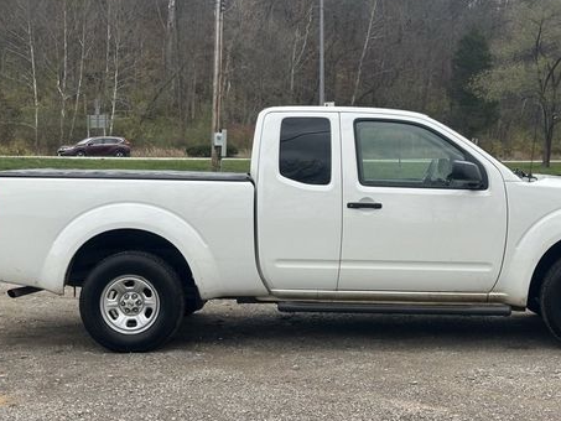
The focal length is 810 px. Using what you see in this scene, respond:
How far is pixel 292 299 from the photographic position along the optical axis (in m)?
6.49

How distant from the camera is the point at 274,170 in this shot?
6.39 m

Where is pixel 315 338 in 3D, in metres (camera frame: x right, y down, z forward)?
(0.30, 1.10, 6.95)

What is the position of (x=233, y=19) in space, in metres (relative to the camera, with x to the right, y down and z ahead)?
(-3.51, -14.31, 60.34)

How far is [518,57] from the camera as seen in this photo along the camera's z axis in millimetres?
47028

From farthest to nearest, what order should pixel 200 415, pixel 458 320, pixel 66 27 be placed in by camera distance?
pixel 66 27
pixel 458 320
pixel 200 415

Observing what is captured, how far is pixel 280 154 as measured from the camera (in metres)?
6.44

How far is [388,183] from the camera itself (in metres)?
6.32

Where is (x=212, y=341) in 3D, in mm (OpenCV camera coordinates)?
(-575, 1107, 6894)

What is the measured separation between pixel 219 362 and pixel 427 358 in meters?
1.60

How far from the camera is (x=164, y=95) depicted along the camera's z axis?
61.8m

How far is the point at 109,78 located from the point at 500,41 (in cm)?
2746

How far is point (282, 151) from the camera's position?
6443mm

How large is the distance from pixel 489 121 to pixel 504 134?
169cm

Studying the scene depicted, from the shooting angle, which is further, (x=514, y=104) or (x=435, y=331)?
(x=514, y=104)

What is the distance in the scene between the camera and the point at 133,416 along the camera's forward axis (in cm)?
494

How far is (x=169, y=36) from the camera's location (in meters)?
64.1

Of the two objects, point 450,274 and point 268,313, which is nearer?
point 450,274

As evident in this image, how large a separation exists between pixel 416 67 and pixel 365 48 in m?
8.05

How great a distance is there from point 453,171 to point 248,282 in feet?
6.04

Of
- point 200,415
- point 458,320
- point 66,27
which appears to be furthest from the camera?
point 66,27

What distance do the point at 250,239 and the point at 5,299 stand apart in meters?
3.75

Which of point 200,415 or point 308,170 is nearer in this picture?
point 200,415
